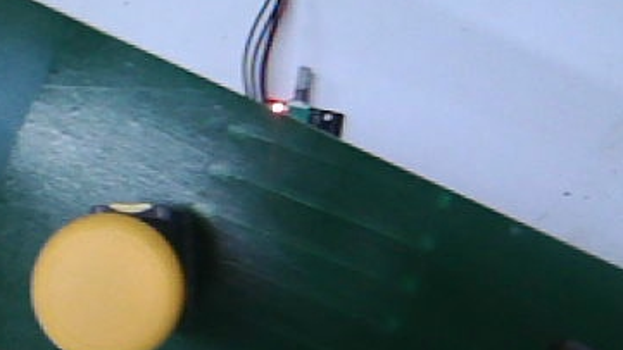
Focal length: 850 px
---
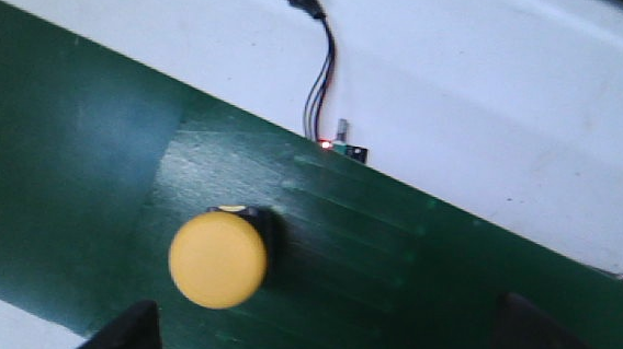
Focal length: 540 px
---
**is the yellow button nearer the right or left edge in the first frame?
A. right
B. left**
B.

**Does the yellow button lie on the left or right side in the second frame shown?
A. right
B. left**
B.

